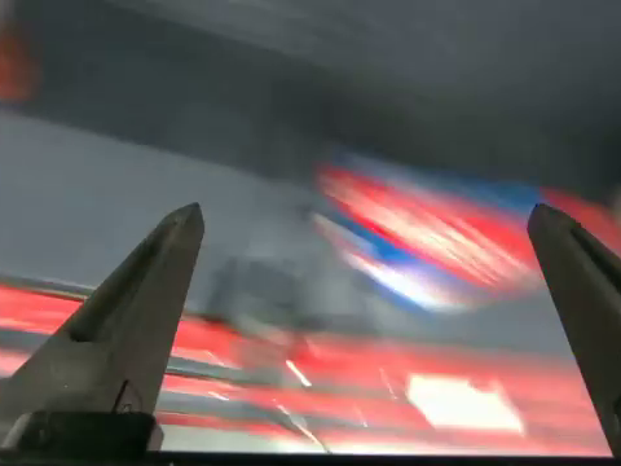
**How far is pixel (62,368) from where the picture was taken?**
73 millimeters or so.

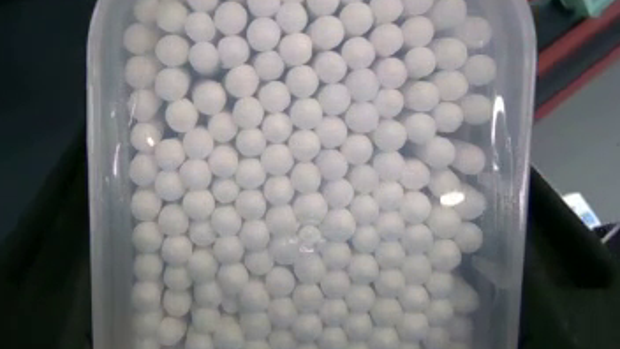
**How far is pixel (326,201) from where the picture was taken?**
98 millimeters or so.

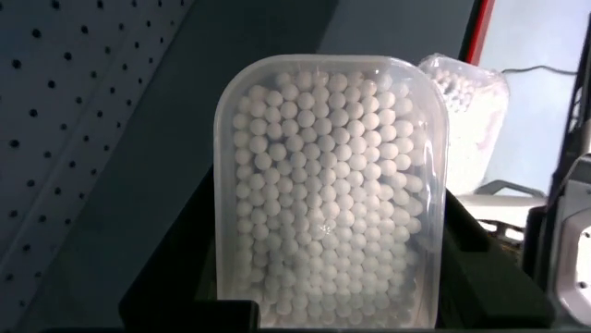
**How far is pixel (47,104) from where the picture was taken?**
226 millimeters or so.

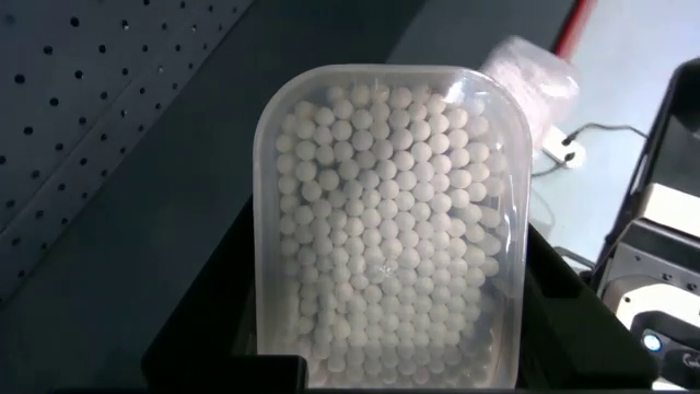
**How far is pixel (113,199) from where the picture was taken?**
320 millimeters or so.

